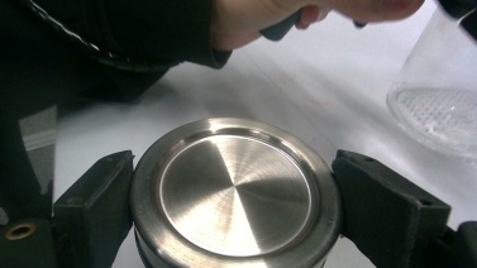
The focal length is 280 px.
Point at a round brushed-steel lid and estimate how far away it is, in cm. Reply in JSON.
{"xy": [235, 205], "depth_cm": 8.2}
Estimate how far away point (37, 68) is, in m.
0.207
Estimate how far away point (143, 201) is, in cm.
8.1
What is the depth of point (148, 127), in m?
0.229
